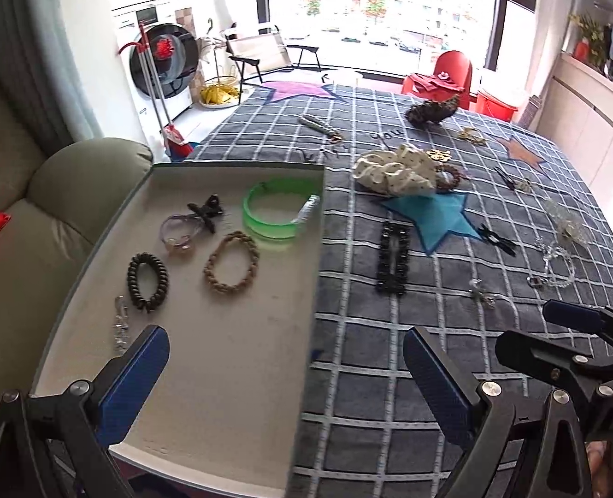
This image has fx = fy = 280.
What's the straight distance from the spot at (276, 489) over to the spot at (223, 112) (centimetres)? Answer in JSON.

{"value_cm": 197.7}

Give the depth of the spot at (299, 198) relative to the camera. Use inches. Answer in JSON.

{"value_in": 11.8}

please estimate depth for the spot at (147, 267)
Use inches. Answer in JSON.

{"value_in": 9.4}

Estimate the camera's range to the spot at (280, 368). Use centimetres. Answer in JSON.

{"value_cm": 18.9}

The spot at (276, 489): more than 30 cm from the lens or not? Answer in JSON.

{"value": false}

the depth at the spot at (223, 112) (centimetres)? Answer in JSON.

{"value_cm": 170.6}

